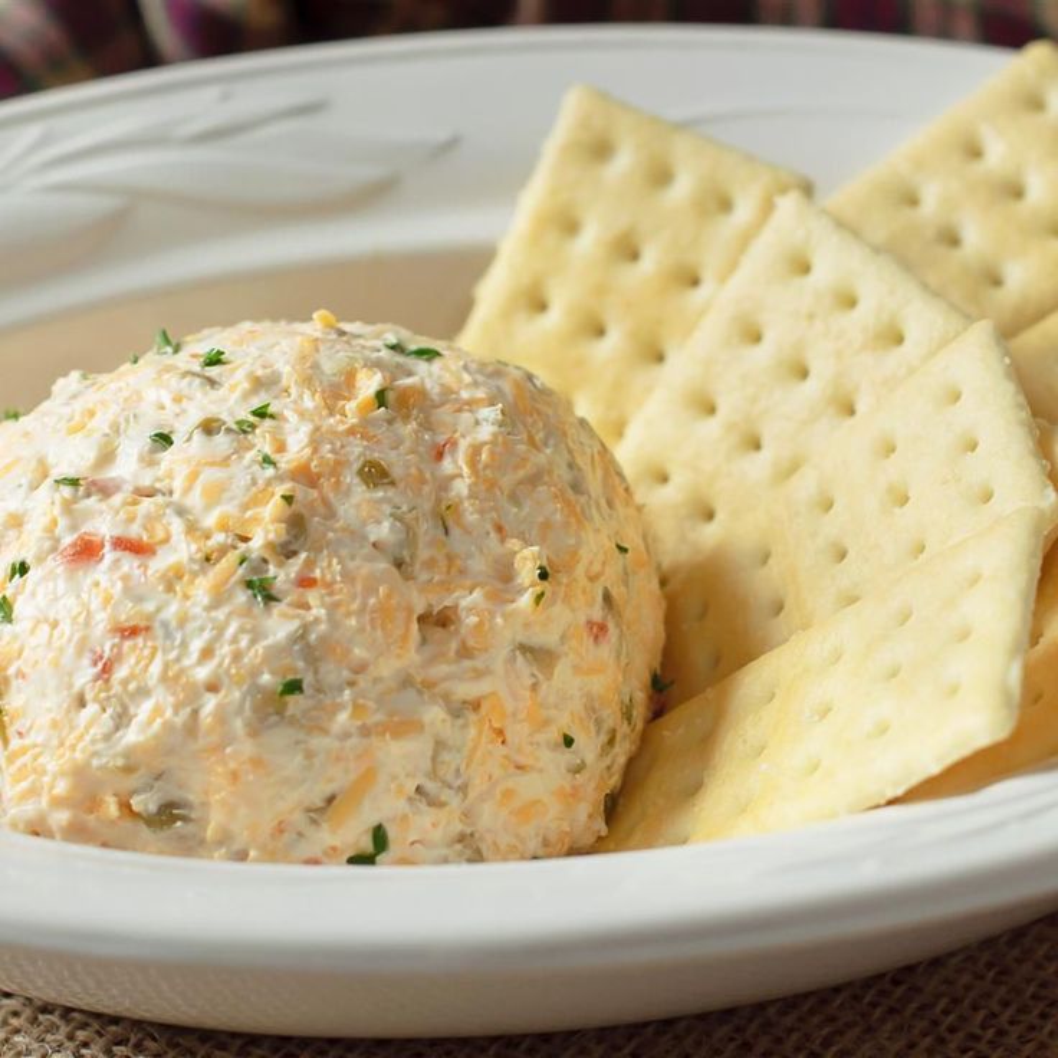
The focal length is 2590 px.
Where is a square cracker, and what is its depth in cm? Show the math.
Location: (764, 421)
Opposite edges: (673, 697), (845, 232)
Apparent span = √((845 − 673)² + (697 − 232)²) = 496 px
Real span ≈ 5.7 cm
Depth = focal length × real span ÷ apparent span = 2590 × 5.7 ÷ 496 = 29.8 cm
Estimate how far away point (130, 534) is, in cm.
25.4
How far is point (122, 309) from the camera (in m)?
0.337
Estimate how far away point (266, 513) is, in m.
0.253
